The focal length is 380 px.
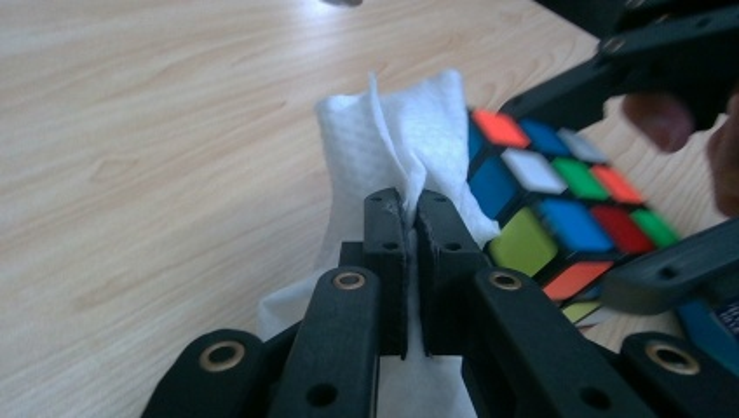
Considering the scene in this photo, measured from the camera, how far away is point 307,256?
17.4 centimetres

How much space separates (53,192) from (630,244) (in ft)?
0.704

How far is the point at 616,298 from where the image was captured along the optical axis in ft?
0.306

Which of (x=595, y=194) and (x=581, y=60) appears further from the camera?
(x=581, y=60)

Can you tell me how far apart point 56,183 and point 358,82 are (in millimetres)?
183

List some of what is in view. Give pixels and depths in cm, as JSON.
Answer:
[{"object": "cube", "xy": [565, 209], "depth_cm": 9.0}]

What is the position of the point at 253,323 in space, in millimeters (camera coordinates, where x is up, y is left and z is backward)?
(-45, 46, -150)

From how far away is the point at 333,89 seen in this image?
0.257 meters

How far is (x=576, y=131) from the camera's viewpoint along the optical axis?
13.3 cm

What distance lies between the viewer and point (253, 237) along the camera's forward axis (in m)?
0.173

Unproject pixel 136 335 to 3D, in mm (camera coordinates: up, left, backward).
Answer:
(-46, 85, -138)

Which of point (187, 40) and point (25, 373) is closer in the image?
point (25, 373)

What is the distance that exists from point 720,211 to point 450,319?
0.552ft

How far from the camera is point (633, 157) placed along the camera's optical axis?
0.962ft

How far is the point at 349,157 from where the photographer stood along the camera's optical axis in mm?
89

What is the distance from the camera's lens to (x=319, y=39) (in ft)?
0.958

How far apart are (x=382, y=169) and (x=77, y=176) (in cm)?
16.0

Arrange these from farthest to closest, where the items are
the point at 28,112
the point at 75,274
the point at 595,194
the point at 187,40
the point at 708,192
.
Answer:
1. the point at 708,192
2. the point at 187,40
3. the point at 28,112
4. the point at 75,274
5. the point at 595,194
